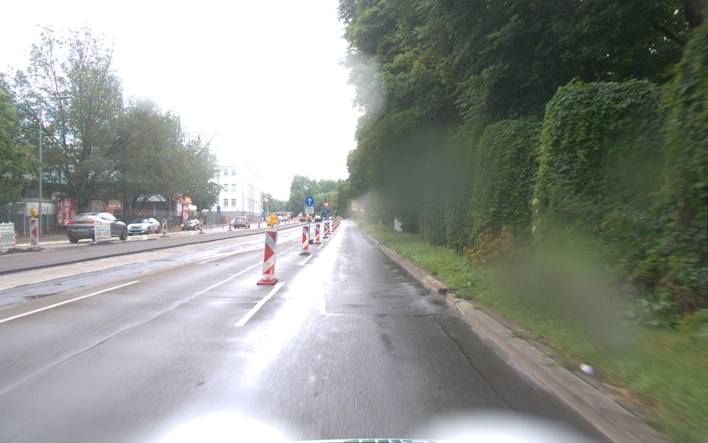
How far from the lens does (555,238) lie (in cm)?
1229

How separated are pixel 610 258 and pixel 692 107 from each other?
3505 mm

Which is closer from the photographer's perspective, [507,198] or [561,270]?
[561,270]

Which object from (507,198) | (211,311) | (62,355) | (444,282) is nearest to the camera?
(62,355)

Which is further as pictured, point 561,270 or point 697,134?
point 561,270

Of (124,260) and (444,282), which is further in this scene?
(124,260)

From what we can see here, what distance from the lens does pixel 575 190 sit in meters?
12.9

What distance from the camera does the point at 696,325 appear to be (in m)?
6.88

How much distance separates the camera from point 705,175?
8114 millimetres

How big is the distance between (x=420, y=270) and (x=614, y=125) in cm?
638

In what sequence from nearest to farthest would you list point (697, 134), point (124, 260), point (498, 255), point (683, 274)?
point (683, 274) → point (697, 134) → point (498, 255) → point (124, 260)

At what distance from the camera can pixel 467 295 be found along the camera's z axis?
10996mm

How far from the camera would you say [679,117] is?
8738 millimetres

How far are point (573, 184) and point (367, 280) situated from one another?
5459 millimetres

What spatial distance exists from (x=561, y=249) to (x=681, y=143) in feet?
12.7

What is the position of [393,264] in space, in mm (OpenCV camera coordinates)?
(1166, 1544, 20668)

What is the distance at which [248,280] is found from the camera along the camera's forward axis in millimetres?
15064

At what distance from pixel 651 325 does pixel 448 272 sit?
7177 millimetres

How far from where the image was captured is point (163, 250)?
2816 centimetres

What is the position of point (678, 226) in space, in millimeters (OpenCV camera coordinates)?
(4448, 112, 8318)

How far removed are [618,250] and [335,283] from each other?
725cm

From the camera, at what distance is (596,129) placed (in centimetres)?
1326

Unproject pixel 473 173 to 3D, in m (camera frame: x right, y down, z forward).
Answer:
(4.26, -1.59, 22.38)
